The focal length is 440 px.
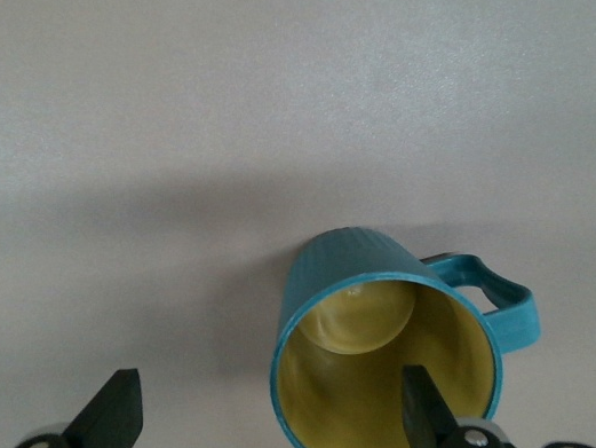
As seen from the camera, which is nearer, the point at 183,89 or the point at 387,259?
the point at 387,259

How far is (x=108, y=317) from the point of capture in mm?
250

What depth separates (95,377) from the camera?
0.844ft

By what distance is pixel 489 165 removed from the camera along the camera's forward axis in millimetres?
232

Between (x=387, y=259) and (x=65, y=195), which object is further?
(x=65, y=195)

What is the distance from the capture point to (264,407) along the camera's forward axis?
0.852 ft

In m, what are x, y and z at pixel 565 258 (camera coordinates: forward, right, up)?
(0.241, 0.147, -0.019)

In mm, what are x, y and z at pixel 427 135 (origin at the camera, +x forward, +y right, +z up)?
(229, 67, 46)

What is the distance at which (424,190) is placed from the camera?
235 mm

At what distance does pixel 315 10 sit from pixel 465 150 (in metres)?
0.105

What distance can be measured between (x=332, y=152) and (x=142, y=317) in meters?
0.140

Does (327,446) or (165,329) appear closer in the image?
(327,446)

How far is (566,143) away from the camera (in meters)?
0.229

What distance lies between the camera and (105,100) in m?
0.228

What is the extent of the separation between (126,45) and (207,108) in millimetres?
51

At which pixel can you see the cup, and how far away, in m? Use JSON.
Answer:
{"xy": [384, 367], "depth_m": 0.234}

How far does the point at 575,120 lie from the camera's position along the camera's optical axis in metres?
0.227

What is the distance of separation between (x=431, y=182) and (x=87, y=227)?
0.187 m
